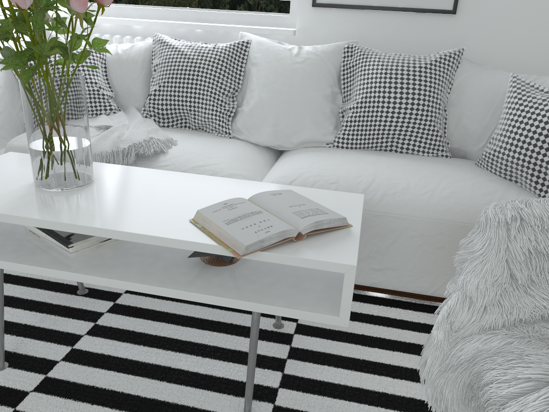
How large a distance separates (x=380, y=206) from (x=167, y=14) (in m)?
1.87

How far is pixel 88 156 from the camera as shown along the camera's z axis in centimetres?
135

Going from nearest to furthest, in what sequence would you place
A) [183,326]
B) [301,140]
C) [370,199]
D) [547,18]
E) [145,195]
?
1. [145,195]
2. [183,326]
3. [370,199]
4. [301,140]
5. [547,18]

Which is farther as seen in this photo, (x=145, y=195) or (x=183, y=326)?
(x=183, y=326)

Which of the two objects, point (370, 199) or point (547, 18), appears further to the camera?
point (547, 18)

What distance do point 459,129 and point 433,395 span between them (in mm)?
1427

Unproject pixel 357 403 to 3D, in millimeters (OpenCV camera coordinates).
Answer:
(233, 553, 1335)

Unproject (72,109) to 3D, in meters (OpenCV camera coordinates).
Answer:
(-0.54, -0.26, 1.26)

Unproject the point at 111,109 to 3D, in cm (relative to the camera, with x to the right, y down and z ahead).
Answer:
(-78, -46, 227)

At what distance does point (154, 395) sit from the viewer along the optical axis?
1.32 metres

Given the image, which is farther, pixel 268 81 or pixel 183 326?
pixel 268 81

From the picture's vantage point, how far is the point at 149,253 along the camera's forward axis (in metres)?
1.30

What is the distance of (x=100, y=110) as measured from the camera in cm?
225

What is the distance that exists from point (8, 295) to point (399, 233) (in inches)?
56.3

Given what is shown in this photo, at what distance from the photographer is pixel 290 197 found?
50.2 inches

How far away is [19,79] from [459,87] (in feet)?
5.57

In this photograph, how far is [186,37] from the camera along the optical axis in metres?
2.69

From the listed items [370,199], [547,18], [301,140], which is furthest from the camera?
[547,18]

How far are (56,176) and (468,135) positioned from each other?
163 centimetres

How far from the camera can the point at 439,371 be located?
3.07 ft

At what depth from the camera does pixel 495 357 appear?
85cm

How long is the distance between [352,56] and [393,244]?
954 mm

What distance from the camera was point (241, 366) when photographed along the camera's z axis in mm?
1447
